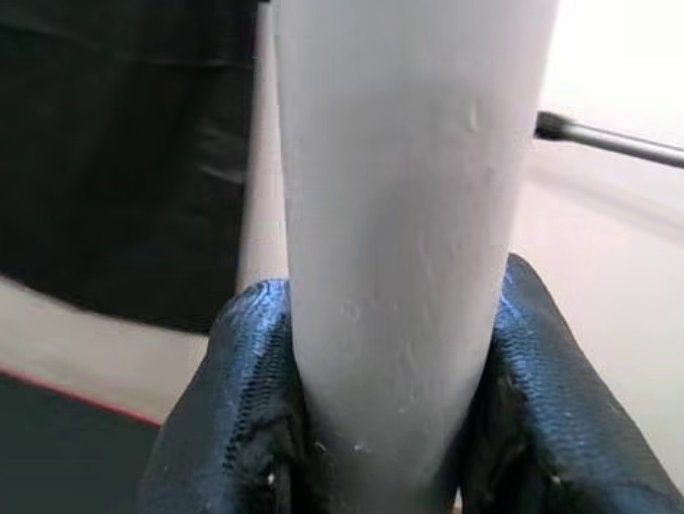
Operator: How far off is the white broom handle near (415, 162) from whoever took this picture (m)? Round it. Tell me briefly.
Robot: It's 0.06 metres away.
Operator: From the camera, how far is the spot at pixel (237, 159) (m)? Round it. Tell me briefly.
Robot: Roughly 0.68 metres.
Operator: The spot at pixel (499, 230) vs the spot at pixel (258, 111), which is nearer the lens? Tell me briefly.
Robot: The spot at pixel (499, 230) is closer.
